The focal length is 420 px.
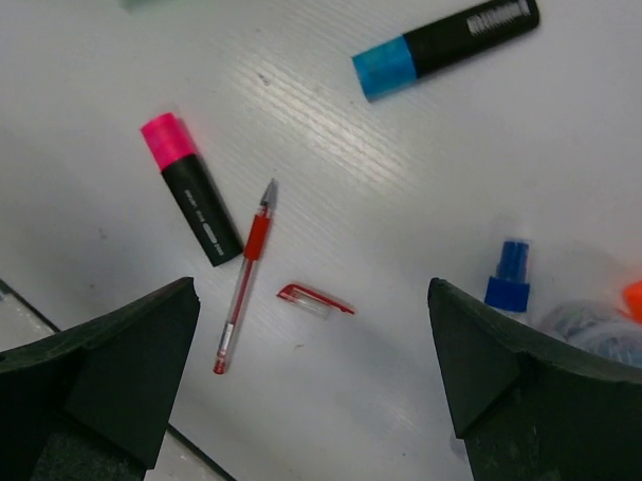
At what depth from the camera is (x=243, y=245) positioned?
10.96 inches

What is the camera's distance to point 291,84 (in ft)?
0.87

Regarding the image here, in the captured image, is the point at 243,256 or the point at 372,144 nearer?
the point at 372,144

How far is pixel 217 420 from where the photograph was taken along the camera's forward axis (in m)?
0.29

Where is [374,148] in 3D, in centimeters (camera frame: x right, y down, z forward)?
(3.3, -5.7, 25.6)

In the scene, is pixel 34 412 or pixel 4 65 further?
pixel 4 65

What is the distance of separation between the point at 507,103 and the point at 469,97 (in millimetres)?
22

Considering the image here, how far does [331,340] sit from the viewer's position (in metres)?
0.27

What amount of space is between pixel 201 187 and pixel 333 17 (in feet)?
0.45

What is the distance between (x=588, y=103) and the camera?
23.0 cm

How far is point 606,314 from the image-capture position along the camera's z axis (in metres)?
0.21

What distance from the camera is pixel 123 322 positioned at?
100 millimetres

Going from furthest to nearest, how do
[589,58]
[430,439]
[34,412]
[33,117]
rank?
[33,117] → [430,439] → [589,58] → [34,412]

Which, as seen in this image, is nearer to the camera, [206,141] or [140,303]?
[140,303]

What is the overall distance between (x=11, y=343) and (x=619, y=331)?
39.9 cm

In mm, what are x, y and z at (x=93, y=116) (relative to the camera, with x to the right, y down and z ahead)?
(-163, -89, 296)

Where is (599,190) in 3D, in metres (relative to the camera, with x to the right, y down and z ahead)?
(0.159, -0.028, 0.232)

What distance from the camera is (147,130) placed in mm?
272

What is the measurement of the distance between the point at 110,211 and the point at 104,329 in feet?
0.75

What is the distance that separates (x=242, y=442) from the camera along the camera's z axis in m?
0.29

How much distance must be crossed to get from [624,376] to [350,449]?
0.794 feet

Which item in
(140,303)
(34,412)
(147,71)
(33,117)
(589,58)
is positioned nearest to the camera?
(34,412)

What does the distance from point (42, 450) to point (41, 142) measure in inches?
11.98
